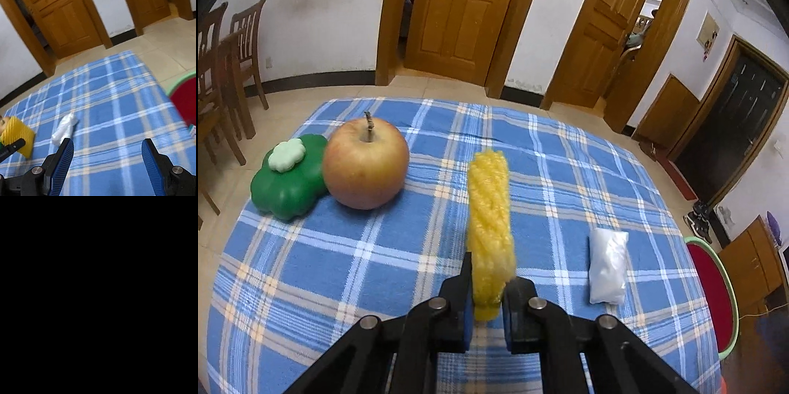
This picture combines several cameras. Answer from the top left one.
hey which is further back, the spot at x=101, y=88 or the spot at x=43, y=3

It's the spot at x=43, y=3.

Report the depth value at the spot at x=0, y=21.

53.0 inches or so.

Which is closest to the camera between the spot at x=184, y=129 and the spot at x=59, y=186?

Going with the spot at x=59, y=186.

